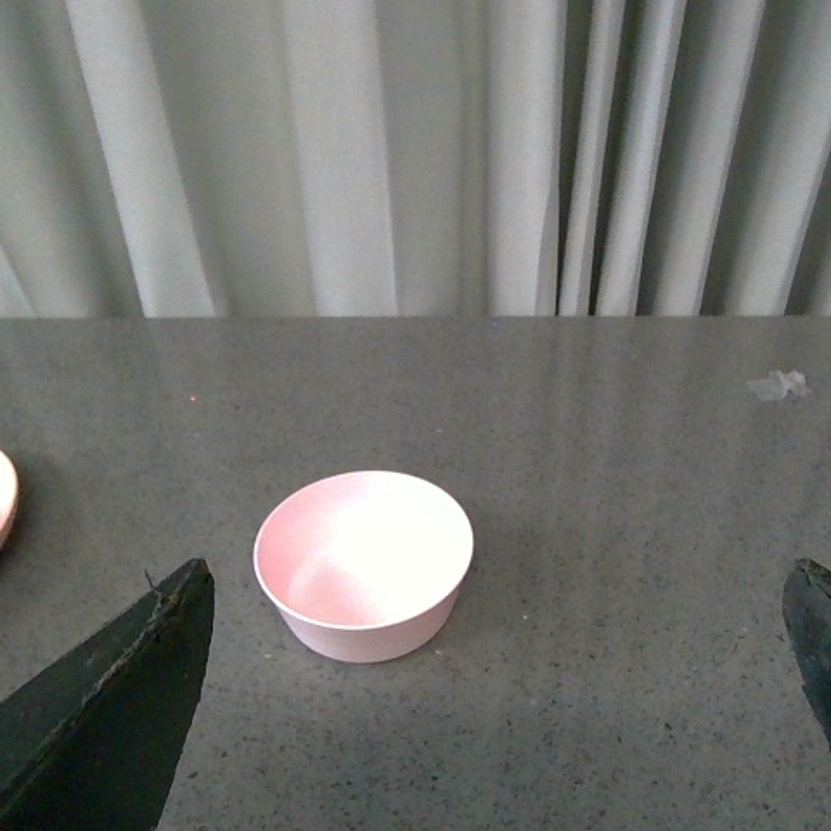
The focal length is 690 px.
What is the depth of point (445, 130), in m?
0.64
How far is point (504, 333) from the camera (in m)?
0.71
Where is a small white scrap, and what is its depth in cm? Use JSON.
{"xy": [774, 388], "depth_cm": 61.2}
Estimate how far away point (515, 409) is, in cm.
58.5
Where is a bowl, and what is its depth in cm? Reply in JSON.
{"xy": [362, 558], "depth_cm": 43.7}
